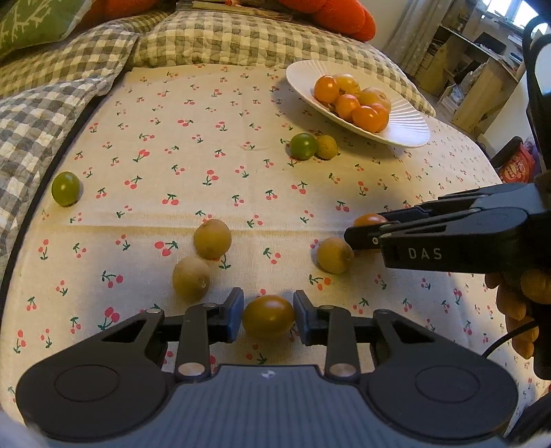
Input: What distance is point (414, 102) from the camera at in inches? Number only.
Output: 16.5
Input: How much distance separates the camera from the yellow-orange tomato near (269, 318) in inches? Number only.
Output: 5.4
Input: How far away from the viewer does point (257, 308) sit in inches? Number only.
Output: 5.6
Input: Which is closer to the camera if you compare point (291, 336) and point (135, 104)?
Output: point (291, 336)
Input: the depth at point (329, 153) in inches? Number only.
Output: 10.0
